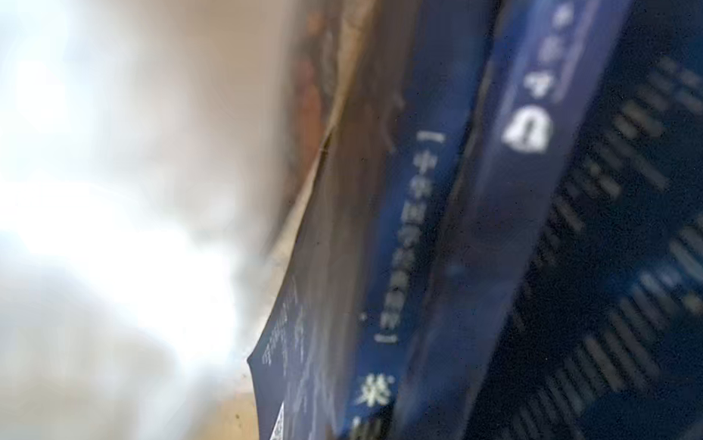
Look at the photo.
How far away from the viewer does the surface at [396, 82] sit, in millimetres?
60 millimetres
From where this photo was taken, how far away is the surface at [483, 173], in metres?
0.060 metres
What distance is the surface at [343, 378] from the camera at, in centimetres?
7.4 centimetres
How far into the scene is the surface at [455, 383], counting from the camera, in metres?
0.070 metres
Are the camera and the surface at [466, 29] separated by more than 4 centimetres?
yes
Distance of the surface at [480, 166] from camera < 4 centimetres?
no
